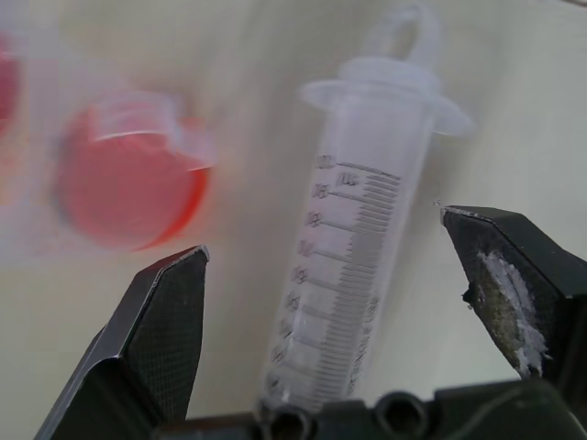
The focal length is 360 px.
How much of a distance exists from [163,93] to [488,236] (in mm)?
123

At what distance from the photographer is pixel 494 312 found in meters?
0.078

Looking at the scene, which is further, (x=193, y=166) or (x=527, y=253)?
(x=193, y=166)

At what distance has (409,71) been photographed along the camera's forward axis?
0.101 m

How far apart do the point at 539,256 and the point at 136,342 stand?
0.240ft

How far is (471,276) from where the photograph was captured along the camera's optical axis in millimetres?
90

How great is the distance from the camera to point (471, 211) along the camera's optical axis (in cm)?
9.1

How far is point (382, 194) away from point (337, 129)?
0.020 meters

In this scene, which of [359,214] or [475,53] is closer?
[359,214]

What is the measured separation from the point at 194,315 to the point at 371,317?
0.147 ft

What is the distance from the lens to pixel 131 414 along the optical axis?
0.062 m

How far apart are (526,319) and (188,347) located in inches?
2.79

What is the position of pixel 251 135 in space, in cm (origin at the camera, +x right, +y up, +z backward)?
(-1.4, 3.2, -13.5)

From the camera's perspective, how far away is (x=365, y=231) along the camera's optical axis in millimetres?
88

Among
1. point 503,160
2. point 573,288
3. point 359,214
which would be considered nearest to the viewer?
point 573,288

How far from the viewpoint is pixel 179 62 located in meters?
0.141

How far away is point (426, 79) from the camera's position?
0.102 meters

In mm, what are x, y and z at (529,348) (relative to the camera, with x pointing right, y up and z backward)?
(44, -24, -67)

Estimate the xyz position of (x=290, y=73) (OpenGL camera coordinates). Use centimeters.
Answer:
(0.0, 5.4, -13.4)

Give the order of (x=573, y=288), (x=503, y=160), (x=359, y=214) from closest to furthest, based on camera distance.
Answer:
1. (x=573, y=288)
2. (x=359, y=214)
3. (x=503, y=160)

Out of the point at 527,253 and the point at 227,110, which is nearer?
the point at 527,253

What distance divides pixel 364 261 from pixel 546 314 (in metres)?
0.038

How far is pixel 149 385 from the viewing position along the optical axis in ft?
0.213
